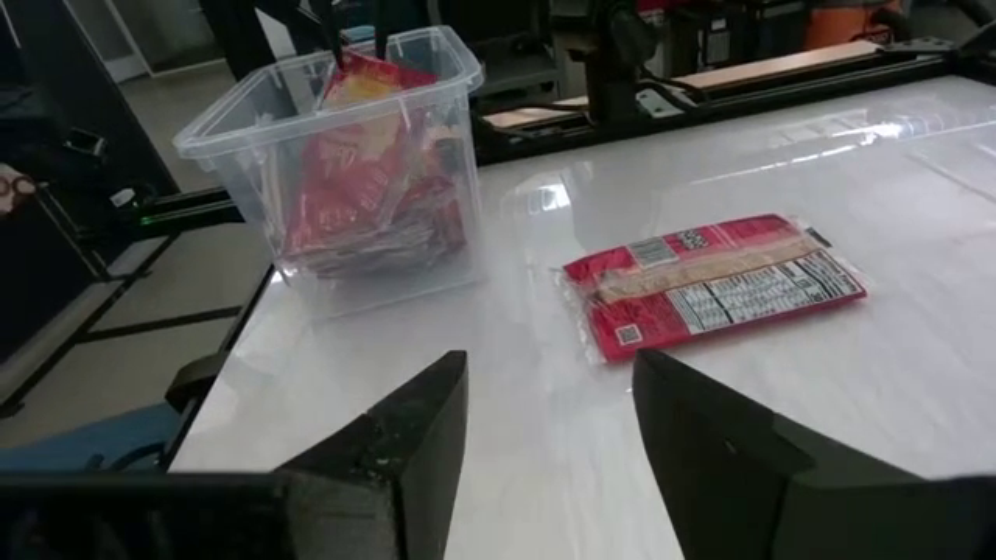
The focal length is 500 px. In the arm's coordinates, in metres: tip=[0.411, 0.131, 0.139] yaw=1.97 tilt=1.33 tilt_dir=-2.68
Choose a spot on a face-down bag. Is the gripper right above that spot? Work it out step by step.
Face-down bag: pixel (716, 287)
Where the gripper would land: below the image
Error right in the image: about 0.095 m
Error up in the image: about 0.176 m
Image right, in the arm's axes = (cos(yaw), sin(yaw)) = (cos(1.97), sin(1.97)) = (-0.389, 0.921)
Image up, in the arm's axes = (-sin(yaw), cos(yaw)) = (-0.921, -0.389)
Move = error right * image right + error up * image up = 0.095 * (-0.389, 0.921) + 0.176 * (-0.921, -0.389) = (-0.199, 0.019) m
New position = tip + move = (0.411, 0.131) + (-0.199, 0.019) = (0.212, 0.150) m
Length of the move = sqrt((-0.199)^2 + 0.019^2) = 0.200 m
Lined up (within 0.02 m)? 0.200 >= 0.02, so no
